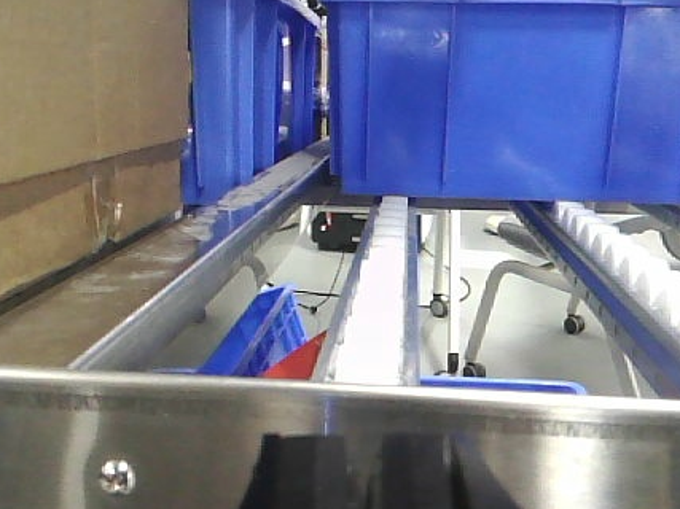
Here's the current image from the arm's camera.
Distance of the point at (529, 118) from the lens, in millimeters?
692 millimeters.
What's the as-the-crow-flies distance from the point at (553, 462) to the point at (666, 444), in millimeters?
29 millimeters.
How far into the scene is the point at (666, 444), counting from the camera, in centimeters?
20.2 centimeters.
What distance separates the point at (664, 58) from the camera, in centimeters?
66.9 centimeters.
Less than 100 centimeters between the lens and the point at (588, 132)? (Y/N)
Y.
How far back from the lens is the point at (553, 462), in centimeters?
20.6 centimeters.
